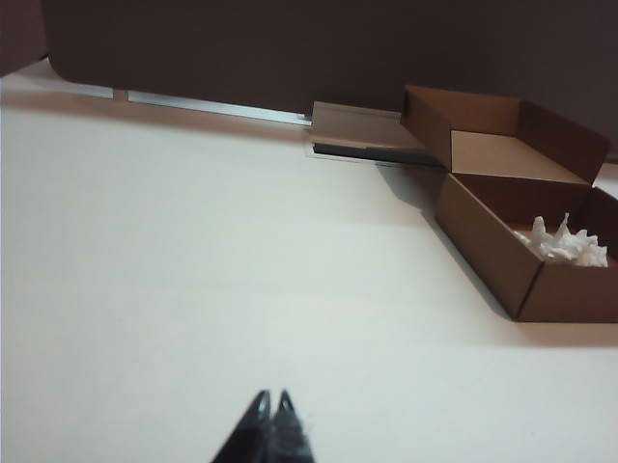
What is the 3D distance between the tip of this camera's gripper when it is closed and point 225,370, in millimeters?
207

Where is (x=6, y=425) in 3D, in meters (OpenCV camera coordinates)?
(-0.167, 0.104, 0.234)

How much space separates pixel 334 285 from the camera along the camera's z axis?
0.39 meters

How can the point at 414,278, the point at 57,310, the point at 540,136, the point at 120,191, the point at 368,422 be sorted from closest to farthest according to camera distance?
the point at 368,422 → the point at 57,310 → the point at 414,278 → the point at 120,191 → the point at 540,136

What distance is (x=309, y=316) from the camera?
347 mm

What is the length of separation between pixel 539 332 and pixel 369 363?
16.4 cm

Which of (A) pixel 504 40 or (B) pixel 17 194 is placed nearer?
(B) pixel 17 194

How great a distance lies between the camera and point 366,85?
0.73m

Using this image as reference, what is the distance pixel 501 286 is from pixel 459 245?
83 mm

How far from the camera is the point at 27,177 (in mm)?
464

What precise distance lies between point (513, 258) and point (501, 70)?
475mm

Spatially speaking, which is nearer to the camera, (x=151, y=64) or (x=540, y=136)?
(x=540, y=136)

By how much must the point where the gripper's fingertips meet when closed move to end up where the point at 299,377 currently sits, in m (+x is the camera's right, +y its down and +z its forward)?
(-0.002, 0.059, 0.198)

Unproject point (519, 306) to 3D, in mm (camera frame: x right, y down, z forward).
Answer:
(173, 63, 377)

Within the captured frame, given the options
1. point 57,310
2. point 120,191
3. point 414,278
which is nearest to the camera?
point 57,310

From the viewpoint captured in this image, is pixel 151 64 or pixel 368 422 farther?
pixel 151 64

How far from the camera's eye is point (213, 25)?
666mm

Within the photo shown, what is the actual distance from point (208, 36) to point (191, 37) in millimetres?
25

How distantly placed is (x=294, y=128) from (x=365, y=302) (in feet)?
1.51

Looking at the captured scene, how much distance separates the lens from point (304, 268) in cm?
40.1

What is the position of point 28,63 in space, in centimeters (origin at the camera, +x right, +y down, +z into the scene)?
(-55.5, -32.7, 84.4)

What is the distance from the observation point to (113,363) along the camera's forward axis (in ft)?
0.92

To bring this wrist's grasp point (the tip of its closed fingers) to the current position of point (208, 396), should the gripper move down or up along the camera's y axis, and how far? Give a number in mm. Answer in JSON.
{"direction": "down", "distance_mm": 63}

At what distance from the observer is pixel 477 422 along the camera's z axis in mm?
284

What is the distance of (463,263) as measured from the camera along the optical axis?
0.46 metres

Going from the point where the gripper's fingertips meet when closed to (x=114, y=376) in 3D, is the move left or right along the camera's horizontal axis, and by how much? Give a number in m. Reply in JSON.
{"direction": "left", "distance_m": 0.116}

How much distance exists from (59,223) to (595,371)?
472 mm
